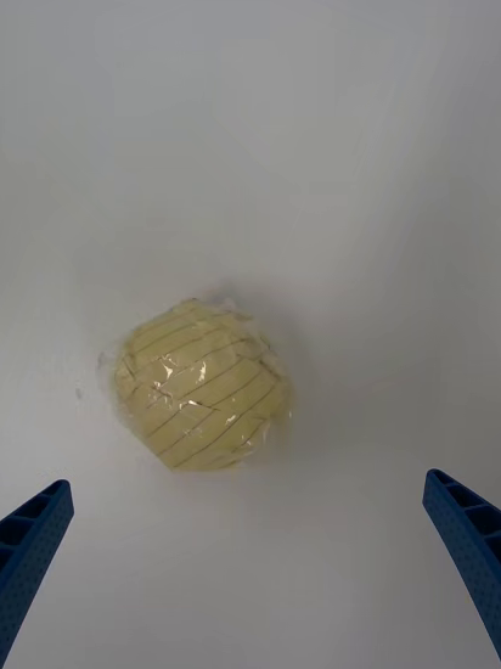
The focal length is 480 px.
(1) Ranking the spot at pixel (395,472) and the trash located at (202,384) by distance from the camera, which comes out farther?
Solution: the spot at pixel (395,472)
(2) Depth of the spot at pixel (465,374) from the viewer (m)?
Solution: 0.226 meters
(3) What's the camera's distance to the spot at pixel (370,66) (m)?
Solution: 0.233 meters
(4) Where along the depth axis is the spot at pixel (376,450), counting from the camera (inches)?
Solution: 8.7 inches
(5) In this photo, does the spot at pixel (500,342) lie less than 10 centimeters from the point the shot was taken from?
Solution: nope
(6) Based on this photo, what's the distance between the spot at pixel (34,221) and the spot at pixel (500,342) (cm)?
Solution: 22.6 centimeters
